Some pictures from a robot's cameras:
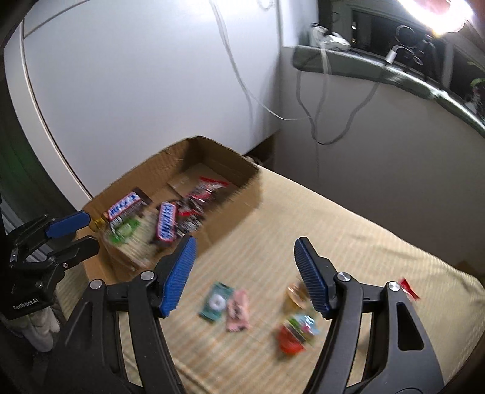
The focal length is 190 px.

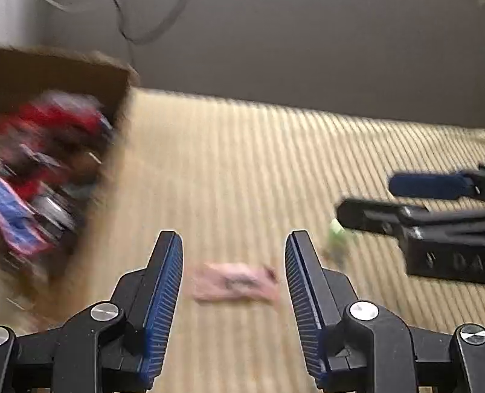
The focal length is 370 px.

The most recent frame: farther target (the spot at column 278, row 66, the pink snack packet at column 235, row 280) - the spot at column 278, row 66
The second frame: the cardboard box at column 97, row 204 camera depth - 16.1 cm
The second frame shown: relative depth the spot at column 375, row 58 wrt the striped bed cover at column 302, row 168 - 36.9 cm
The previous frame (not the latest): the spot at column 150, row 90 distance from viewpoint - 28.0 cm
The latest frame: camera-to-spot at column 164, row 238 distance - 11.4 cm
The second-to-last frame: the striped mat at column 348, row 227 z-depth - 23.2 cm
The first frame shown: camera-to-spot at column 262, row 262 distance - 21.6 cm
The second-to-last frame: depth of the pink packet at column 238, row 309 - 17.7 cm
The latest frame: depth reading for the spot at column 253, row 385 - 18.3 cm
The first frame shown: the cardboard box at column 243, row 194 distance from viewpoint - 22.1 cm
